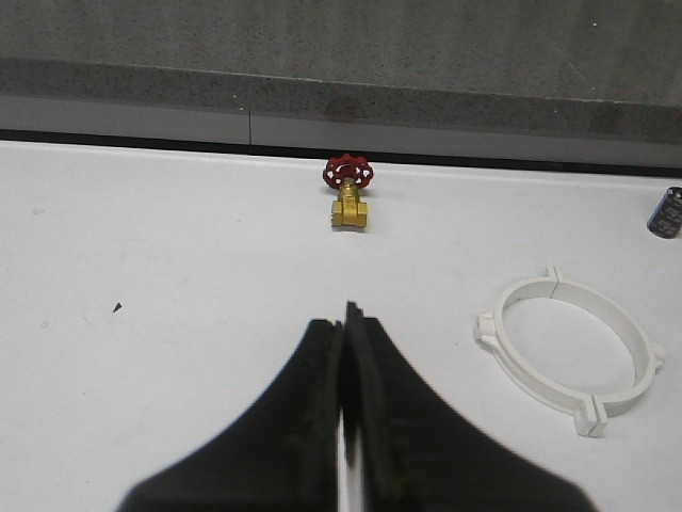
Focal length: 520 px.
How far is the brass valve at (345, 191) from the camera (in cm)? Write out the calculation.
Actual size: about 7.3 cm
Edge pixels: (341, 225), (350, 156)
Size in pixels = sqrt((350 - 341)^2 + (225 - 156)^2) = 70 px
Depth = focal length * actual size / size in pixels = 520 * 7.3 / 70 = 54.2 cm
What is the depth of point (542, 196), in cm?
58.0
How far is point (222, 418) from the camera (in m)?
0.352
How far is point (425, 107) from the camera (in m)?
0.556
